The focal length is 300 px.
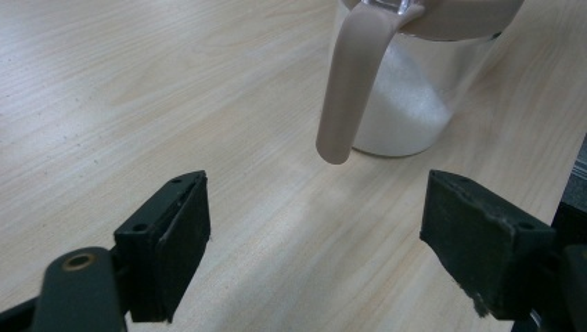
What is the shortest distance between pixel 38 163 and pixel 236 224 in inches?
4.68

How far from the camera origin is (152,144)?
0.589 ft

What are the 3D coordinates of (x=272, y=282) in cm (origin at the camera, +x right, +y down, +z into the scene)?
(-1.0, 5.2, 13.3)

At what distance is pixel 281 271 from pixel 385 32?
107mm

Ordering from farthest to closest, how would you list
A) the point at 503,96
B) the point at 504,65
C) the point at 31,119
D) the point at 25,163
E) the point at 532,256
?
the point at 504,65
the point at 503,96
the point at 31,119
the point at 25,163
the point at 532,256

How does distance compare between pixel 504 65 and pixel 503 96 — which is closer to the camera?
pixel 503 96

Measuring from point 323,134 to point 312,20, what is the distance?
19.3cm

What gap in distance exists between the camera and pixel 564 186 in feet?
0.57

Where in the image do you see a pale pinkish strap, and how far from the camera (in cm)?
[356,83], 11.4 cm

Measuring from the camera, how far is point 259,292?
130 millimetres

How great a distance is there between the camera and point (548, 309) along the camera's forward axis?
6.2 cm

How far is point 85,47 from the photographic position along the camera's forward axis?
0.781ft

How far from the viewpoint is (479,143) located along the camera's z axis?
19.4 cm

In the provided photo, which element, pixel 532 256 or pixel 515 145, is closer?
pixel 532 256

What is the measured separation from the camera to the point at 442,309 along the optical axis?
0.427 feet

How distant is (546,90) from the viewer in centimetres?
23.4

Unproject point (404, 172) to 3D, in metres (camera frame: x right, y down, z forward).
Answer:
(0.065, 0.003, 0.176)

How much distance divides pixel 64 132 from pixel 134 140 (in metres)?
0.04

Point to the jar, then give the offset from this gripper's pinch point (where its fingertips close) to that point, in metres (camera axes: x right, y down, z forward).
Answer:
(417, 90), offset (0.051, -0.044, 0.033)
